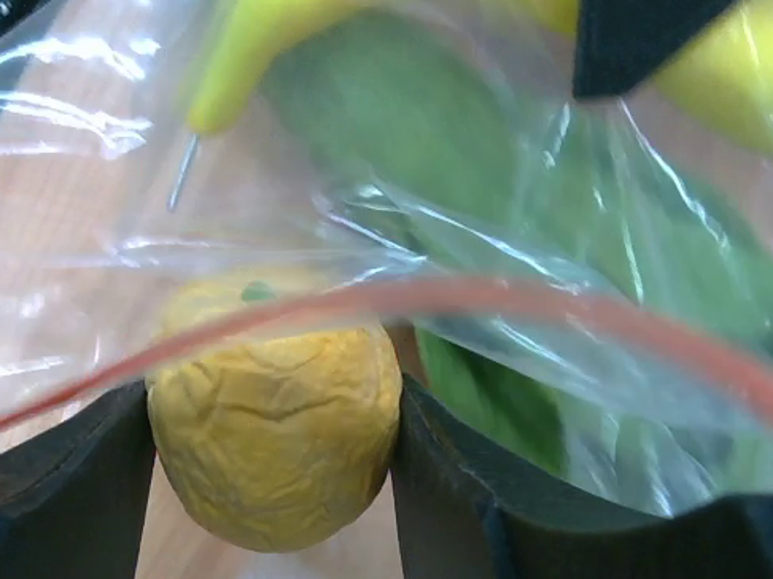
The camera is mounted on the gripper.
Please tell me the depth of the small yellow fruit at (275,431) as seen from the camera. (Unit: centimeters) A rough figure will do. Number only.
11
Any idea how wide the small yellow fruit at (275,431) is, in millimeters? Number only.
47
